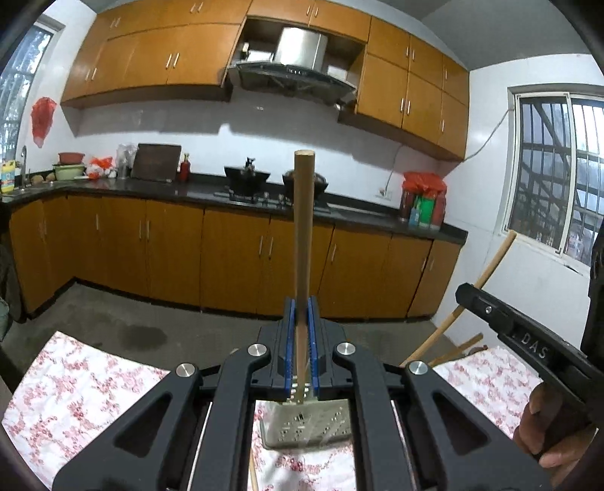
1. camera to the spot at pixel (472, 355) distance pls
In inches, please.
18.9 inches
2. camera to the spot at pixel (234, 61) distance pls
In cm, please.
121.8 centimeters
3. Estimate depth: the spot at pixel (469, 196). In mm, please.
1592 millimeters
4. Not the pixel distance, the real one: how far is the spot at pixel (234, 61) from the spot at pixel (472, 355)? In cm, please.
202.1 centimeters
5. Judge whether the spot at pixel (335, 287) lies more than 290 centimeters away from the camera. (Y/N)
N
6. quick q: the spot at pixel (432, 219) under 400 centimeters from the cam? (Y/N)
Y
